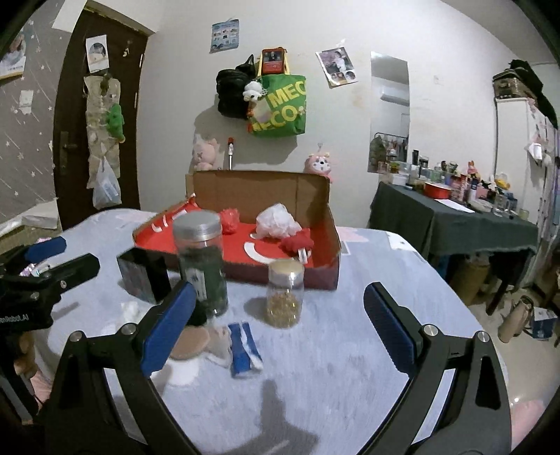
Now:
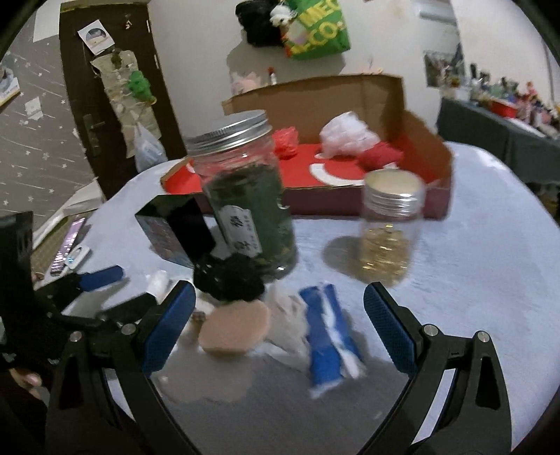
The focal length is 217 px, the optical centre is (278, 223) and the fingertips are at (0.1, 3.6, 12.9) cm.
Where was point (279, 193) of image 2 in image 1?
[221, 265]
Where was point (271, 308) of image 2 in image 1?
[209, 332]
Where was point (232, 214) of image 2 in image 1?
[193, 273]
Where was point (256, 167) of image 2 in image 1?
[211, 249]
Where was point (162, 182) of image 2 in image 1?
[134, 235]
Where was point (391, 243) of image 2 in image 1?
[287, 302]
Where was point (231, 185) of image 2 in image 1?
[195, 257]
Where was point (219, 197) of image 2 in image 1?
[187, 262]
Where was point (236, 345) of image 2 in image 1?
[188, 348]
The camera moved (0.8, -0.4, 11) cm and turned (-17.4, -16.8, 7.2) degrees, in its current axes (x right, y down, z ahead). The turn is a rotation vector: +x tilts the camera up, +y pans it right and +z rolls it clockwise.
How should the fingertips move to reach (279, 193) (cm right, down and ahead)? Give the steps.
Same point in image 1: (221, 265)
Lens distortion: small
Corrected for the turn = (221, 265) rotated by (17.4, 16.8, -7.2) degrees = (288, 200)
Disparity in x = 288 - 279 = 9 px, too small to triangulate
Estimated depth ~ 14.4 cm
Right of the camera = (x - centre x) * depth / focal length = (279 - 278) * 14.4 / 217 = 0.1 cm
Down from the camera = (y - centre y) * depth / focal length = (193 - 223) * 14.4 / 217 = -2.0 cm
Offset = (right, down, depth) - fingertips = (0.1, -2.0, 14.4) - (0.1, 3.6, 12.9) = (0.0, -5.6, 1.5) cm
Is that point where the fingertips would close? no
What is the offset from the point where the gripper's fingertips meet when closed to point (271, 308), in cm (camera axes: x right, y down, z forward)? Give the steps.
Same point in image 1: (209, 332)
Lens distortion: too large to triangulate
Estimated depth ~ 13.4 cm
Right of the camera ~ -0.5 cm
Down from the camera ~ 5.6 cm
Offset = (right, down, depth) - fingertips = (-0.5, 5.6, 13.4) - (0.1, 3.6, 12.9) = (-0.6, 2.0, 0.5) cm
Is that point where the fingertips would close? no
